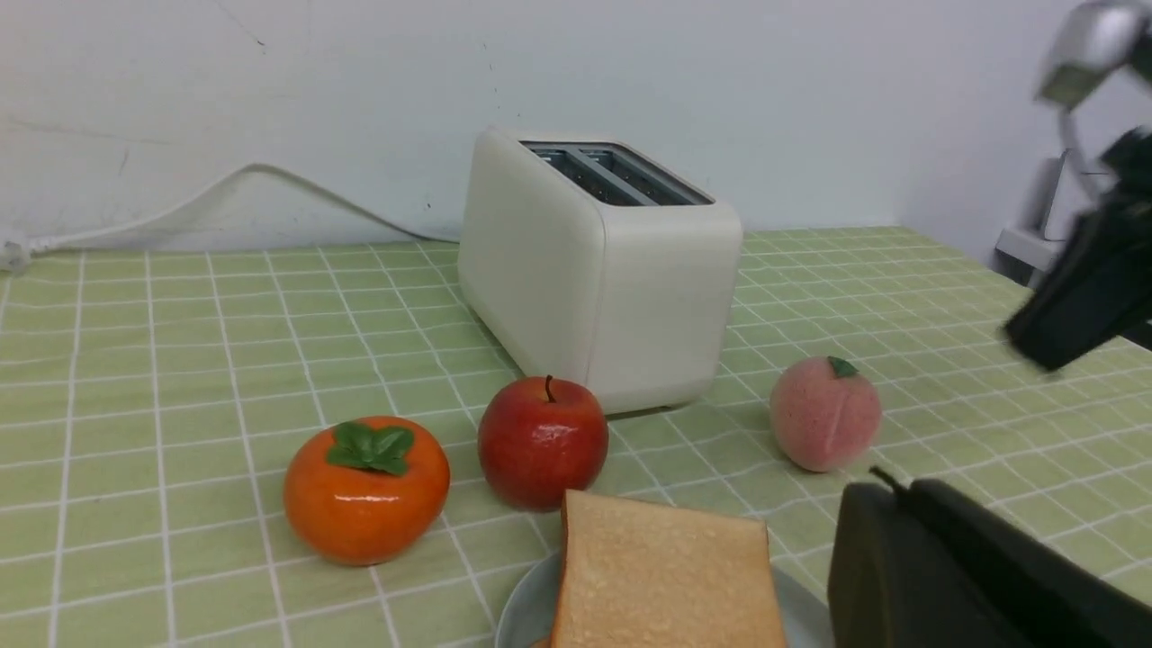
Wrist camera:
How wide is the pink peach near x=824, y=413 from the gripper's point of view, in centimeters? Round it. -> Around 7 centimetres
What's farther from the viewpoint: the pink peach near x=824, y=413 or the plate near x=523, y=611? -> The pink peach
